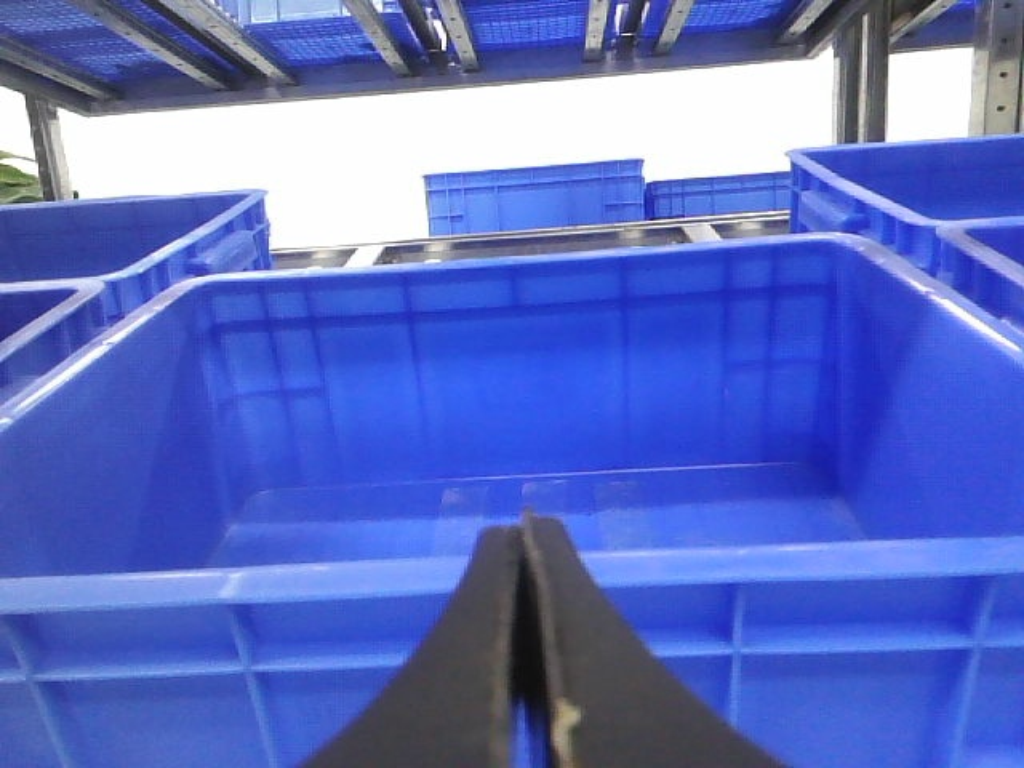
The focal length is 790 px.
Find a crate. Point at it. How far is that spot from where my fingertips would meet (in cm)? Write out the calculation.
Where the fingertips would meet: pixel (527, 581), depth ~ 11.7 cm
Crate: pixel (588, 192), depth ~ 153.6 cm
Ahead = object depth - fingertip depth = 153.6 - 11.7 = 141.9 cm
Right of the fingertips ~ 15.5 cm
Down from the fingertips ~ -36.9 cm
Distance = sqrt(ahead**2 + right**2 + down**2) = sqrt(141.9**2 + 15.5**2 + (-36.9)**2) = 147.4 cm
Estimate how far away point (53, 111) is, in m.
2.023
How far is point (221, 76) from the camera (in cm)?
201.2
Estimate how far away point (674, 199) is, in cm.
187.5
